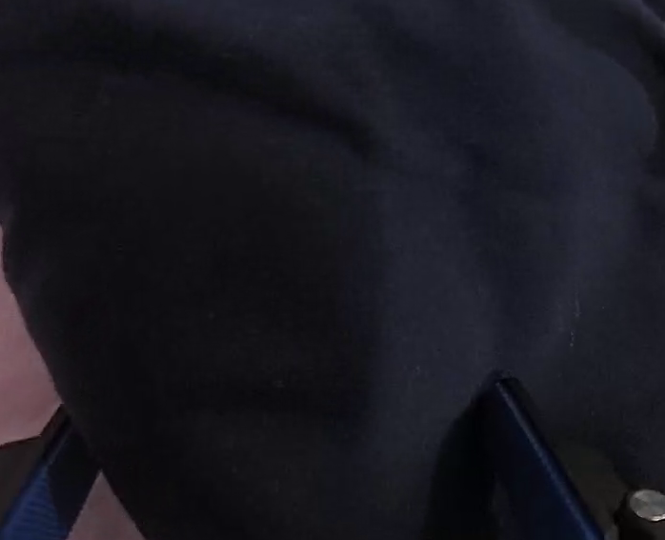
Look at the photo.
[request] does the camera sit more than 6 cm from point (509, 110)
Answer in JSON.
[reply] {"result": true}
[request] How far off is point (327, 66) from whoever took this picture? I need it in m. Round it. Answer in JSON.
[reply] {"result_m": 0.10}
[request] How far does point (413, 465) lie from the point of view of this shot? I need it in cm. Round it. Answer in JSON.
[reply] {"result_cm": 10}
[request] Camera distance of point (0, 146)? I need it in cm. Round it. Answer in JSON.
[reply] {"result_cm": 9}
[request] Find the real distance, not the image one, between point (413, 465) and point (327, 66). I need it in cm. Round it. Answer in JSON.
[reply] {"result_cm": 7}
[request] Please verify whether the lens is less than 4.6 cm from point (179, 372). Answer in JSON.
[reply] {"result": false}
